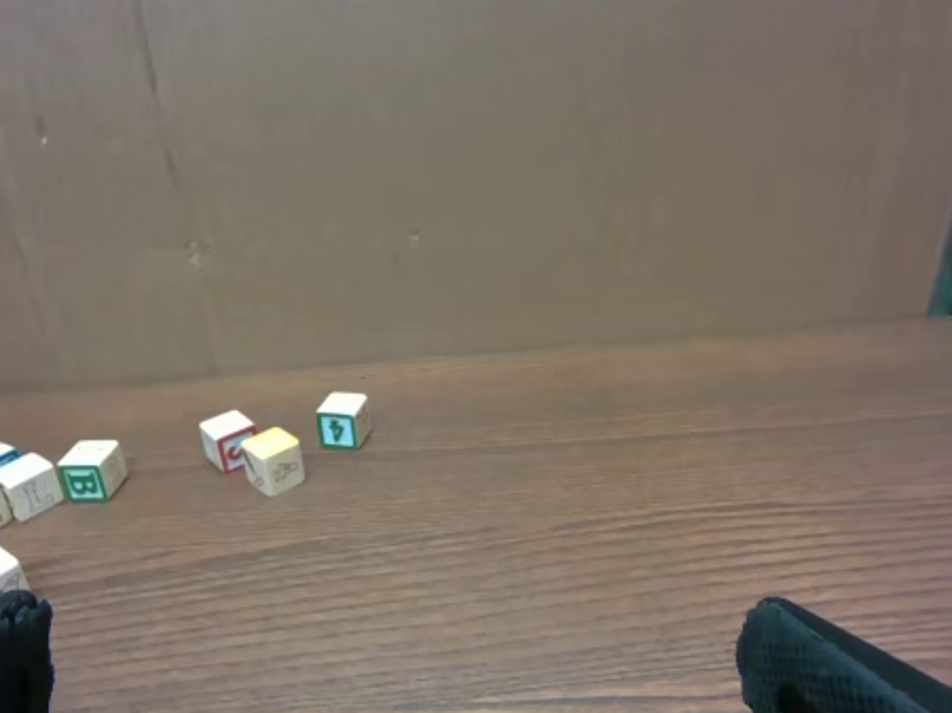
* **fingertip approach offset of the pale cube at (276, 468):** 12.3 inches
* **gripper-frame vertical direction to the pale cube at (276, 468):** Down
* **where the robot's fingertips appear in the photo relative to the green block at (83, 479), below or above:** Below
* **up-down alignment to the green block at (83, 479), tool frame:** Down by 7.1 inches
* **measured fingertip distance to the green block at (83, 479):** 16.8 inches
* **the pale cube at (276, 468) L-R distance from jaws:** Left by 3.6 inches
